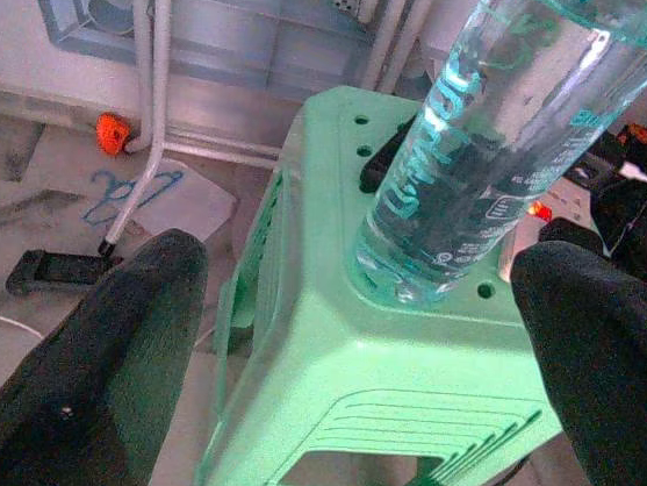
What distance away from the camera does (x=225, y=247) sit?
0.997m

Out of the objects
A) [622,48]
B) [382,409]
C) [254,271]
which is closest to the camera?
[622,48]

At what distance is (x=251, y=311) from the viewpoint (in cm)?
65.7

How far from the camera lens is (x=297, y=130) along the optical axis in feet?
1.320

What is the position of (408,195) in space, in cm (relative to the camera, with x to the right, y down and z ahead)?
(4.2, -2.4, 23.5)

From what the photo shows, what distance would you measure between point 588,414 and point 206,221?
0.996 metres

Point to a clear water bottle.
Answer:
[495,107]

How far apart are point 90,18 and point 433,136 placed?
0.823 metres

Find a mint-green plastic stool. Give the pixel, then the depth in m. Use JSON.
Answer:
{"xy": [379, 376], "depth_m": 0.315}

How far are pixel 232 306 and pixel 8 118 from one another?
2.677 feet

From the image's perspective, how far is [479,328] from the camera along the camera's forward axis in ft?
0.985

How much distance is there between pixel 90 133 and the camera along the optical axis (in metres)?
1.097

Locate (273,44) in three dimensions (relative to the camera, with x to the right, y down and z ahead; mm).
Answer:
(-91, -360, 846)

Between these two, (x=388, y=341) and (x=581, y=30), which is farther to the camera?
(x=388, y=341)

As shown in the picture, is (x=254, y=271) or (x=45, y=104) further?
(x=45, y=104)

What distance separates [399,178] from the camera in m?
0.240

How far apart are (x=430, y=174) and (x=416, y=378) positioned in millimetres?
160

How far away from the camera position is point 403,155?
0.235m

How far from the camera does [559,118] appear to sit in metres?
0.169
